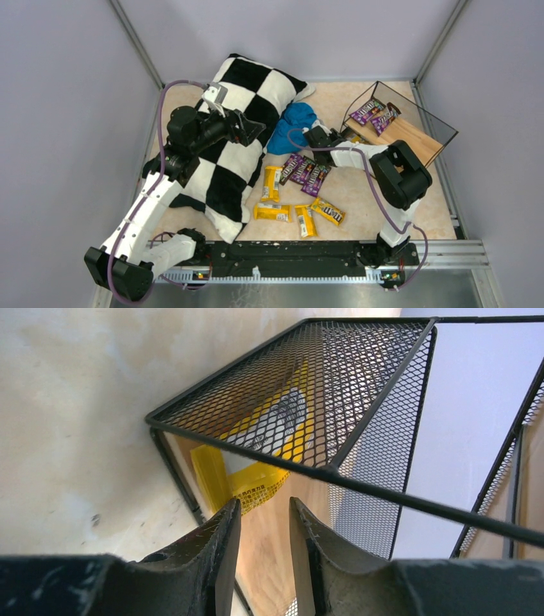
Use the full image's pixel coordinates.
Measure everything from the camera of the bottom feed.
- the yellow candy bag at [256, 481] lateral position vs fingertips: left by 0.5 cm
